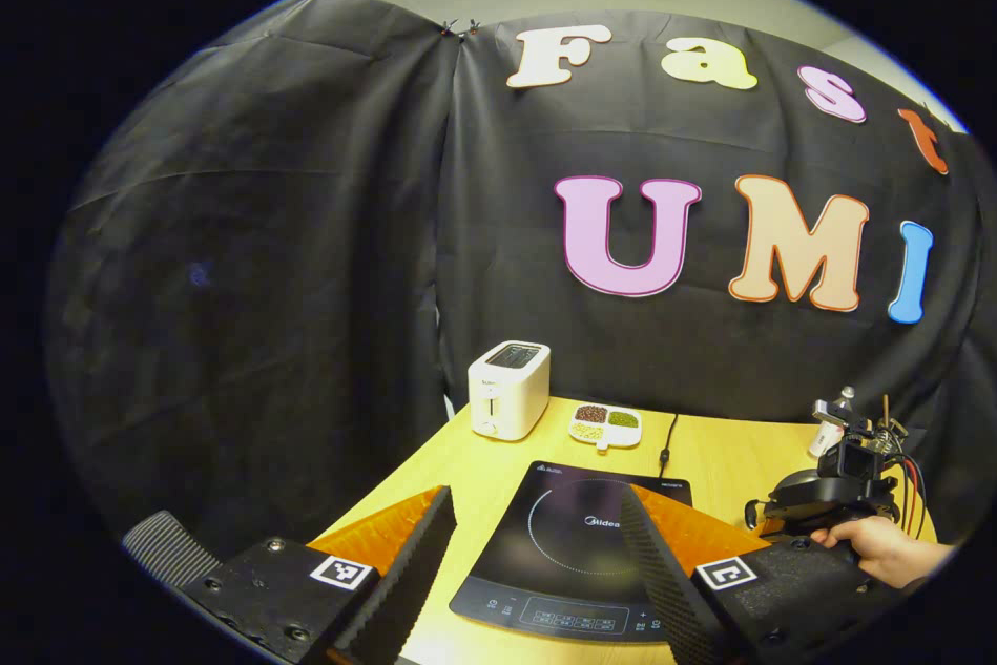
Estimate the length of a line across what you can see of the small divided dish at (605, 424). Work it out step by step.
True span ~ 15.2 cm
Edge pixels: (570, 423), (641, 433)
Span in pixels = sqrt((641 - 570)**2 + (433 - 423)**2) = 72 px
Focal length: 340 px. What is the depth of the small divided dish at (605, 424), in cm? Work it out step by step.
Depth = focal length * true span / span in pixels = 340 * 15.2 / 72 = 71.8 cm
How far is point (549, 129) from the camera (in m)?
0.645
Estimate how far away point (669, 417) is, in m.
0.725
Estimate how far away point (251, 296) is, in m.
0.408
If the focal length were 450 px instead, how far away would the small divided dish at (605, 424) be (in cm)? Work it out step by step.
Depth = focal length * true span / span in pixels = 450 * 15.2 / 72 = 95.0 cm
